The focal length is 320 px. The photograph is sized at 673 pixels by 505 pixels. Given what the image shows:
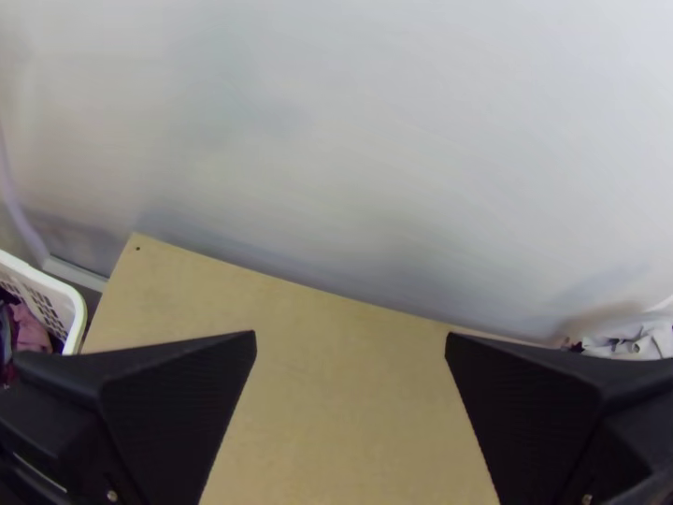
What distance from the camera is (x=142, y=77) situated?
1.026 ft

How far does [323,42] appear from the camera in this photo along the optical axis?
298 mm

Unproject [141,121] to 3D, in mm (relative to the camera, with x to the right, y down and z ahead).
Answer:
(-278, -187, 371)

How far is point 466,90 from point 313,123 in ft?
0.643

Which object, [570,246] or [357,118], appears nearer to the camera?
[357,118]

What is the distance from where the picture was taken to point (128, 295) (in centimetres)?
40.7

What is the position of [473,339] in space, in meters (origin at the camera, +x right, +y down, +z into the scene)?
(0.041, 0.026, 0.089)

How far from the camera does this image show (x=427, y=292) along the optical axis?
0.676 meters

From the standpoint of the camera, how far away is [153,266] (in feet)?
1.478

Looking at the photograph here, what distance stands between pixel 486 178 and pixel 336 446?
0.450 meters

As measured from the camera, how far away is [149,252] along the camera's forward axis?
45.8cm

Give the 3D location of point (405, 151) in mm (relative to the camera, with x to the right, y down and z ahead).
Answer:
(91, -137, 413)

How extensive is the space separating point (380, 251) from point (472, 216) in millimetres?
176

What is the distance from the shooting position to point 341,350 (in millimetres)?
498

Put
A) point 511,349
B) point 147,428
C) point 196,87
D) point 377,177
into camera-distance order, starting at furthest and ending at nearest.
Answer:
point 377,177
point 196,87
point 511,349
point 147,428

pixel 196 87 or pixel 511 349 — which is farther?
pixel 196 87

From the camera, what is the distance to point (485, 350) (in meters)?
0.080

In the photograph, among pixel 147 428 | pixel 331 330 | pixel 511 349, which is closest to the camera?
pixel 147 428

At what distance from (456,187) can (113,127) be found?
0.528 m

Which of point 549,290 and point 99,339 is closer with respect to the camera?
point 99,339

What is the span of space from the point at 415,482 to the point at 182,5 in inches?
28.04

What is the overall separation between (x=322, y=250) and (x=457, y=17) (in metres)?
0.439

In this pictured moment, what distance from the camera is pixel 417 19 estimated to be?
0.265 m
